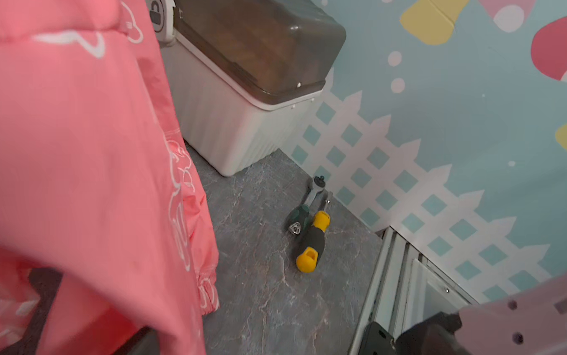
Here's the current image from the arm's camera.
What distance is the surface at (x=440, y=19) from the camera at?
About 392 millimeters.
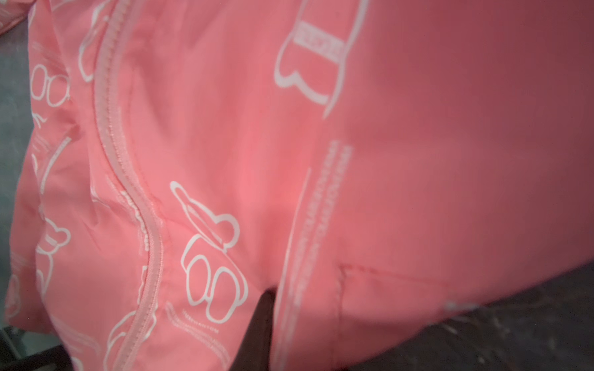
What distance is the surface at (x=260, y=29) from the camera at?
About 69 millimeters.
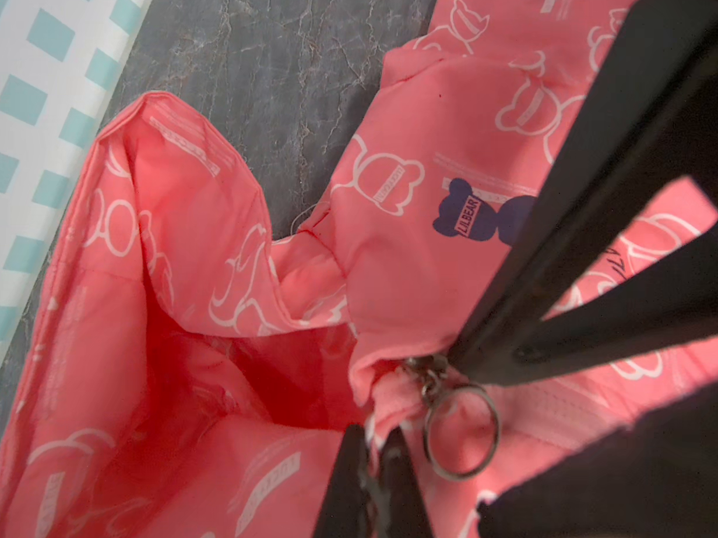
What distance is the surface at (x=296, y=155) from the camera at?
About 278 millimeters.
